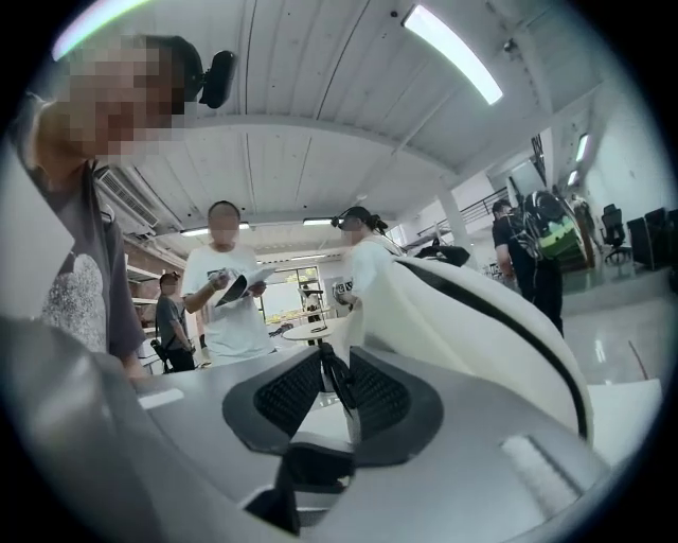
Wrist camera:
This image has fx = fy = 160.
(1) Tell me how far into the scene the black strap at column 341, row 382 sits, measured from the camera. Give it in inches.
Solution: Estimated at 3.7 inches.
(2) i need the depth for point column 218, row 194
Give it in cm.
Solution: Its depth is about 193.7 centimeters.
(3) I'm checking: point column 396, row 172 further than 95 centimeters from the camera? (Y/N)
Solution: Y
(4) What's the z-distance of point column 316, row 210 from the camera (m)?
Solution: Approximately 3.087 meters.
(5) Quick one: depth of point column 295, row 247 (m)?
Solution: Around 4.308 meters.
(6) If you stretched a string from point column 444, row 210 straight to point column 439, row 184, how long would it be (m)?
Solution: Approximately 0.544 meters.
